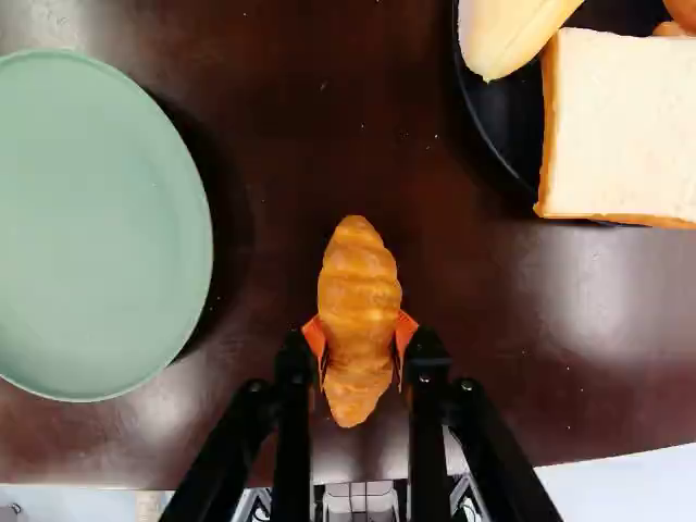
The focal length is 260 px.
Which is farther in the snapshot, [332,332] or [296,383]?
[332,332]

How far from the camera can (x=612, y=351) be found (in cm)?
19.9

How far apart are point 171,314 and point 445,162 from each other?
8.97 inches

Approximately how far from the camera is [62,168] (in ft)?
0.60

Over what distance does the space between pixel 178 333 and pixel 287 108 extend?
180 mm

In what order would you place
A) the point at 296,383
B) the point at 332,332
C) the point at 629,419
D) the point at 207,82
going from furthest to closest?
1. the point at 629,419
2. the point at 207,82
3. the point at 332,332
4. the point at 296,383

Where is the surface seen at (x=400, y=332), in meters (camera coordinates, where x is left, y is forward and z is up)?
(-0.026, 0.160, -0.036)

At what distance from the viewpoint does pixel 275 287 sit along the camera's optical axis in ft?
0.65

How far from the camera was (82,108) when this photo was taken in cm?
17.3

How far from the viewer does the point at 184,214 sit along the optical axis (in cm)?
18.1

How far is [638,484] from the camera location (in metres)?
1.04

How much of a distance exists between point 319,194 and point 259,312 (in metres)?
0.10

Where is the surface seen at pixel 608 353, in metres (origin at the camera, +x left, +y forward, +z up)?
(-0.195, 0.199, -0.063)

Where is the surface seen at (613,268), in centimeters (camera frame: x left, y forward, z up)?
(-19.0, 19.0, 0.4)

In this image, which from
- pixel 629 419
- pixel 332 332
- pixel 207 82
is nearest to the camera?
pixel 332 332

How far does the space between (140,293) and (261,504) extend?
66.6cm

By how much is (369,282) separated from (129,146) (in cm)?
19.1

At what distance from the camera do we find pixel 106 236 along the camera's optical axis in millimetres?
191

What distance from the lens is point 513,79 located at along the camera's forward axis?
16.6 centimetres

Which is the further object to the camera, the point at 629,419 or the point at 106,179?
the point at 629,419

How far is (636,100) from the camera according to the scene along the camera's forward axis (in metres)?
0.14

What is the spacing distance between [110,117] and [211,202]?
85 millimetres

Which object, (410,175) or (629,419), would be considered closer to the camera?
(410,175)
